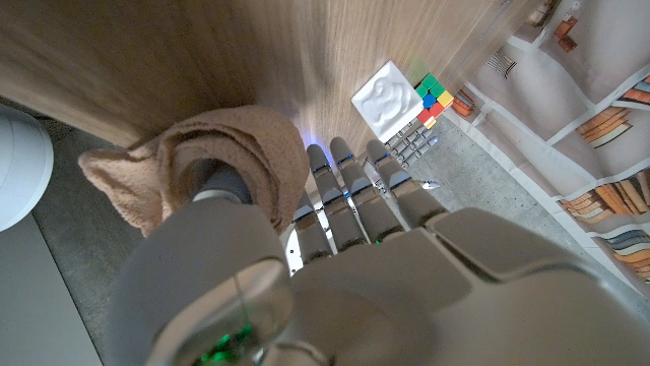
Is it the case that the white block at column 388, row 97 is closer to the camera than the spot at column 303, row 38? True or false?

false

